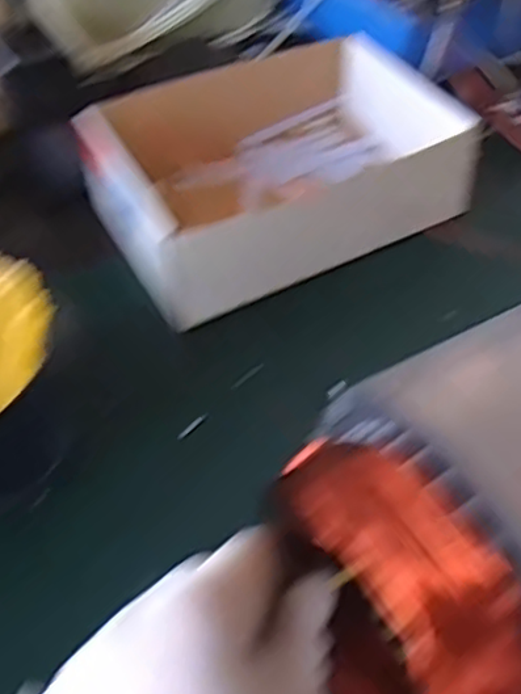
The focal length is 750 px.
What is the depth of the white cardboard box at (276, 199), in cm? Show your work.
Endpoints: (113, 242), (456, 98)
Physical span ~ 28.0 cm
Span in pixels = sqrt((456 - 113)**2 + (242 - 98)**2) = 372 px
Depth = focal length * physical span / span in pixels = 750 * 28.0 / 372 = 56.5 cm
